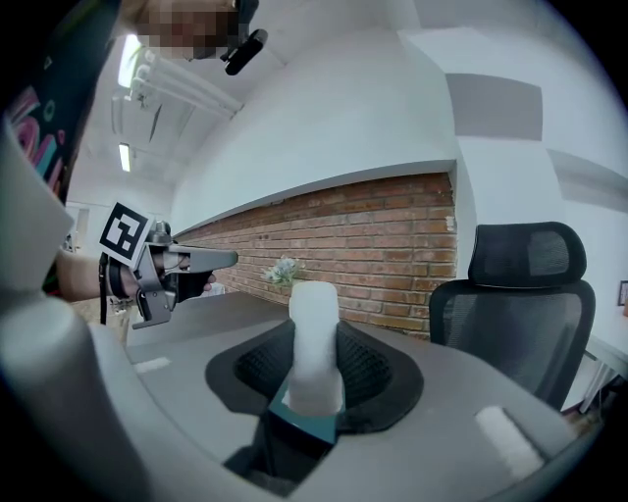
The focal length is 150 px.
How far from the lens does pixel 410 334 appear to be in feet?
1.682

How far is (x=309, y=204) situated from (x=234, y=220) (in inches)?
32.54

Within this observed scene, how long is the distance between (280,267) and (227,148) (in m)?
1.460

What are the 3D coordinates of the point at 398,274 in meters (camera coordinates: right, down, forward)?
(0.342, 0.109, 0.565)

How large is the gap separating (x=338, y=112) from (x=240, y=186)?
31.83 inches

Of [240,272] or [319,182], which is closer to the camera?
[319,182]

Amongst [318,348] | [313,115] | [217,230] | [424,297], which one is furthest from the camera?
[217,230]

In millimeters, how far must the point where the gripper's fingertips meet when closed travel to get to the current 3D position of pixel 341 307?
641

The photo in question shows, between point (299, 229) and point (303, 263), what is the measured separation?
0.192m

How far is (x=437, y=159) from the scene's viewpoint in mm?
385

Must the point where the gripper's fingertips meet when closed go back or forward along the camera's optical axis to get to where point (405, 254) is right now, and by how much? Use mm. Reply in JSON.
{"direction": "forward", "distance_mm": 448}

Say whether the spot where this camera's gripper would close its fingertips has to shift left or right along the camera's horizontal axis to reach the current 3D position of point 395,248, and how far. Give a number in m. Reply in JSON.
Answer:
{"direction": "right", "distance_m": 0.340}

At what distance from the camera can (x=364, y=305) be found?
0.631 metres

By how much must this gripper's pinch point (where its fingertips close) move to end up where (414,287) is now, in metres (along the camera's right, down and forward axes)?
(0.405, 0.110, 0.421)

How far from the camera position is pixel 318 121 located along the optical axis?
2.121ft

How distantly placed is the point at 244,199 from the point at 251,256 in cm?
41.9

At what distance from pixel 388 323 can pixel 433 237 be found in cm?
40.5

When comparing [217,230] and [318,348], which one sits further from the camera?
[217,230]

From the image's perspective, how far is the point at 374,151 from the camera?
504mm

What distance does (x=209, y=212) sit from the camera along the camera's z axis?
4.258ft

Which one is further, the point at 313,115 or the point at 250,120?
the point at 250,120

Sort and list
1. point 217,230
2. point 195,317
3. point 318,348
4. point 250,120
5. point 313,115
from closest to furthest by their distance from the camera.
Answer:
point 318,348
point 195,317
point 313,115
point 250,120
point 217,230

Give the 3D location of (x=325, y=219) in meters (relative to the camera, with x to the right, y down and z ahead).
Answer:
(0.046, -0.149, 0.758)

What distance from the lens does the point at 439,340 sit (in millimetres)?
272

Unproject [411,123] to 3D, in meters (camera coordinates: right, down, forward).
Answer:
(0.376, -0.494, 0.420)

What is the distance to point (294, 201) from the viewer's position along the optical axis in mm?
871

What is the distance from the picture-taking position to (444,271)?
0.471 meters
